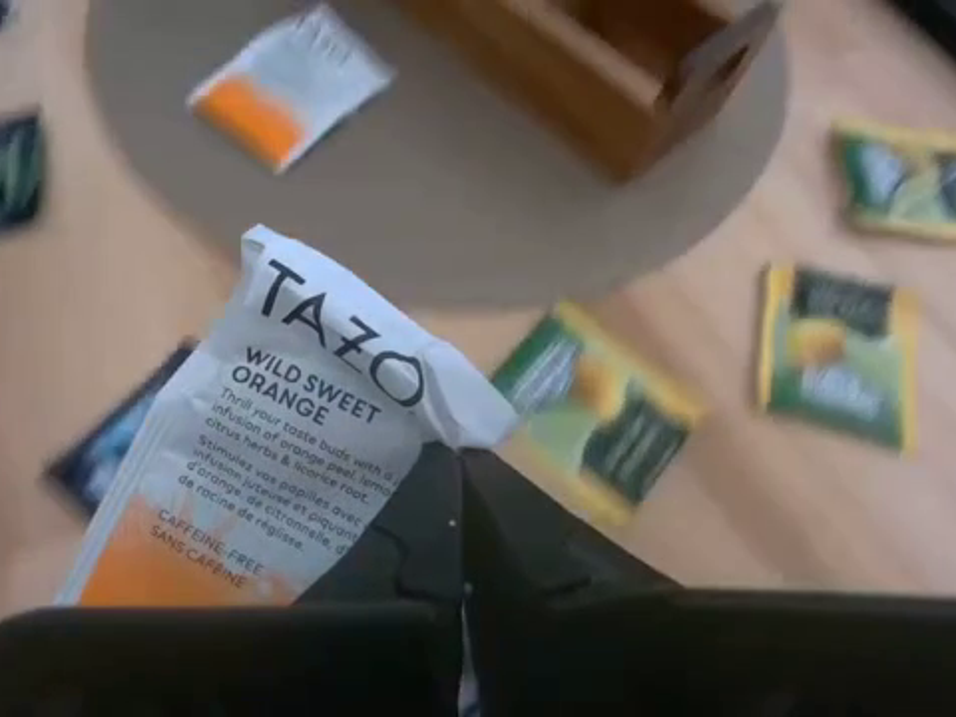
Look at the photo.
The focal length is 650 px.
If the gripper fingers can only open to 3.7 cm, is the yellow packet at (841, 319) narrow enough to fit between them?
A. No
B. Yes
A. No
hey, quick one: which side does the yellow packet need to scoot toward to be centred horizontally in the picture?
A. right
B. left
B. left
